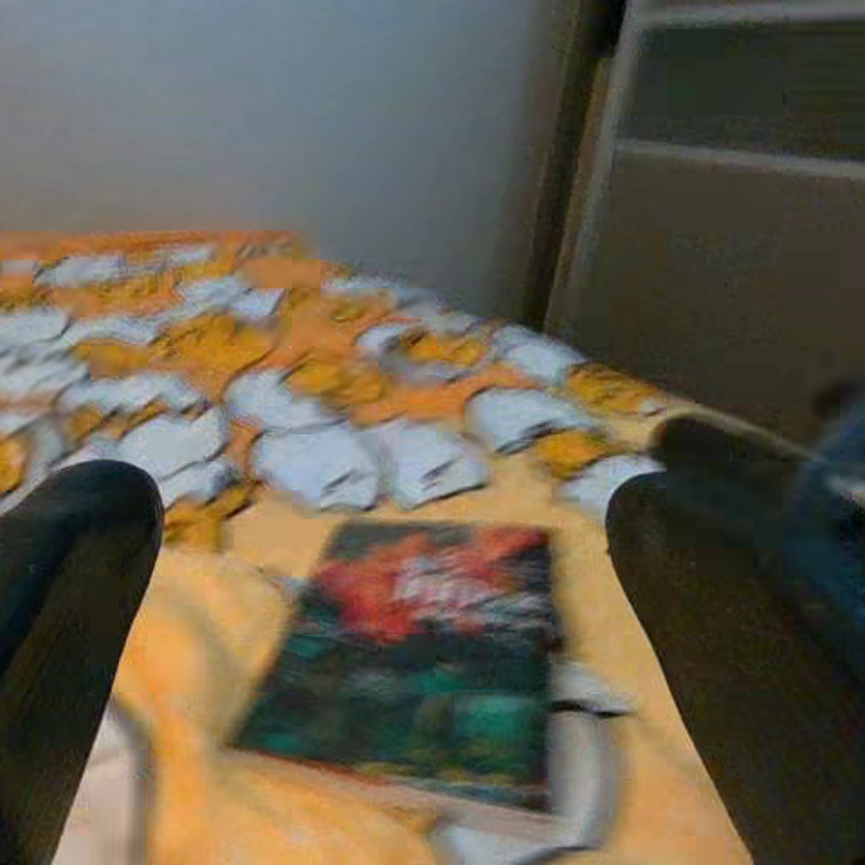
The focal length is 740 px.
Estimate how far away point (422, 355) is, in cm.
80.2
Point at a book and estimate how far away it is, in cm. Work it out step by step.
Position in the image: (402, 694)
Opposite edges: (271, 667), (548, 680)
Span in pixels = √((548 - 271)² + (680 - 667)²) = 277 px
Physical span ≈ 13.4 cm
Depth = focal length × physical span / span in pixels = 740 × 13.4 / 277 = 35.8 cm
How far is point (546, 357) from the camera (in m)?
0.81
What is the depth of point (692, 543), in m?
0.08
